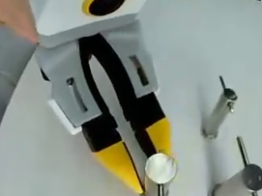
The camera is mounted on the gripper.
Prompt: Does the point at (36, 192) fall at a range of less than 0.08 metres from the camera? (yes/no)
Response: No

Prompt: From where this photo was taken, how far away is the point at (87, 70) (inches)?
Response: 5.9 inches

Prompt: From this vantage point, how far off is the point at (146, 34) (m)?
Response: 0.313 metres

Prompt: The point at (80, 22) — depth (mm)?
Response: 119 millimetres

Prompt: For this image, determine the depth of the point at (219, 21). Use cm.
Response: 35.1 centimetres

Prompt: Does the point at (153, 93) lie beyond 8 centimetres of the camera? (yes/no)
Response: Yes

